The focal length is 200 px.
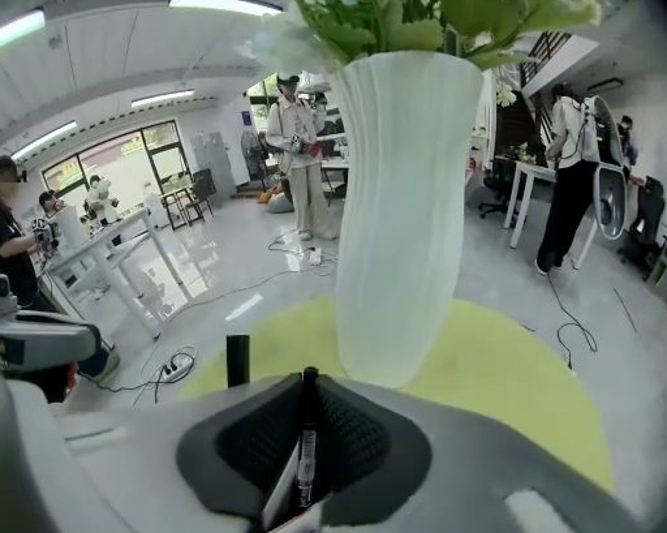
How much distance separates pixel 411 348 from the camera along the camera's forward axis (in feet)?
0.459

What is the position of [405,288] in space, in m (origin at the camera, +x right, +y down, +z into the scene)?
(0.044, 0.013, 0.118)

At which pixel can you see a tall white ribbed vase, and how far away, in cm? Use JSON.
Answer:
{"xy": [401, 214], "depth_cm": 10.0}

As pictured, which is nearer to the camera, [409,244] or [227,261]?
[409,244]

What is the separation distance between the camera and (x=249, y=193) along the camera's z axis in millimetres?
4273

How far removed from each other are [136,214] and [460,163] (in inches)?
70.94

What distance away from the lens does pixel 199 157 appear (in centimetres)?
390.6

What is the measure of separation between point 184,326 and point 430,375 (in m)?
1.500

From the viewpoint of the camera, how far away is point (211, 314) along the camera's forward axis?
3.903ft

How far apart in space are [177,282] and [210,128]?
4736 mm

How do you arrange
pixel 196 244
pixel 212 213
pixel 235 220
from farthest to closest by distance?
1. pixel 212 213
2. pixel 235 220
3. pixel 196 244

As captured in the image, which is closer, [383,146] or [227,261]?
[383,146]

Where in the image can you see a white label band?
(305,455)

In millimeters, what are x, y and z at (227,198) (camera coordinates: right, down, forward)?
(-2852, -1904, 4806)

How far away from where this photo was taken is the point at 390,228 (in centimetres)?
10.5

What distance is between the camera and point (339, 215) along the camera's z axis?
229.8 centimetres

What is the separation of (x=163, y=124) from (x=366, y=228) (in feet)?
20.861

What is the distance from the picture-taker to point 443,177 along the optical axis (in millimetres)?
89

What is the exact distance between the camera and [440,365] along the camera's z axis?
0.189 meters

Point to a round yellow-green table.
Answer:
[517, 370]
